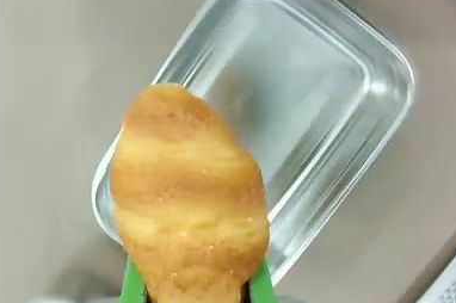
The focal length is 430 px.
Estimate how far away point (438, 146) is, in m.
0.280
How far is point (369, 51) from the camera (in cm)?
25.9
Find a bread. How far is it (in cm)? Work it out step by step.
Position in the image: (186, 185)
Edges: (123, 240), (266, 218)
Span in pixels = √((266 − 123)² + (240 − 218)²) = 145 px
Actual span ≈ 4.1 cm
Distance from the camera = focal length × actual span / span in pixels = 430 × 4.1 / 145 = 12.2 cm
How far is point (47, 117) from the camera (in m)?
0.298
